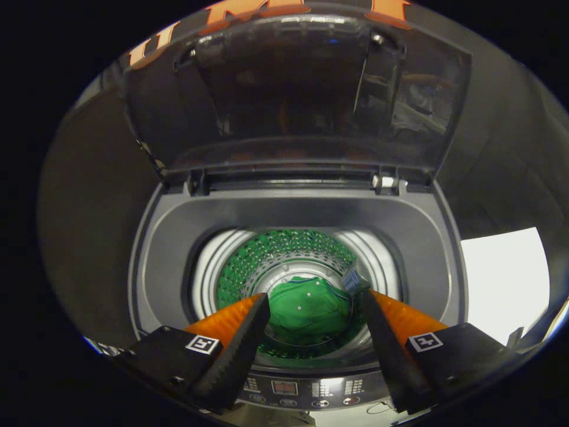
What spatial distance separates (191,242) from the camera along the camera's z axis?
0.24m

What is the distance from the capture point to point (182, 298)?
0.662 ft

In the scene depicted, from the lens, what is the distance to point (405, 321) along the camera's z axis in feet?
0.26

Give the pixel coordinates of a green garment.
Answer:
[305, 311]

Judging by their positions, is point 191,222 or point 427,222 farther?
point 191,222

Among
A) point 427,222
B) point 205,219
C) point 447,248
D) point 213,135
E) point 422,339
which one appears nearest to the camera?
point 422,339

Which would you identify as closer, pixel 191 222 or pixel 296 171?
pixel 296 171

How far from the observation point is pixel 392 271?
0.688 feet

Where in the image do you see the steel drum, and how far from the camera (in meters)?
[288, 251], 0.253 meters

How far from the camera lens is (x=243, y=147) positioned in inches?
7.95

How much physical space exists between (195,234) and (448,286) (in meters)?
0.30

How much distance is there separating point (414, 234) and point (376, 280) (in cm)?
8.5

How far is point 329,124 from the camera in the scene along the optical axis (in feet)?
0.55

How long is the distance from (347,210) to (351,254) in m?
0.07

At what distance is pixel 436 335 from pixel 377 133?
0.20 metres

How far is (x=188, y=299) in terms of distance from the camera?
0.21m

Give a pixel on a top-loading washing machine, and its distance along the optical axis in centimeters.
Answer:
(169, 260), 20.7 centimeters

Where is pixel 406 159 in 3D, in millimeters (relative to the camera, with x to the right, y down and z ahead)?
(132, -72, 176)

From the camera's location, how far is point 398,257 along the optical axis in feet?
0.69

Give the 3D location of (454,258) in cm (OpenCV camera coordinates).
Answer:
(16.4, 5.0, 13.0)
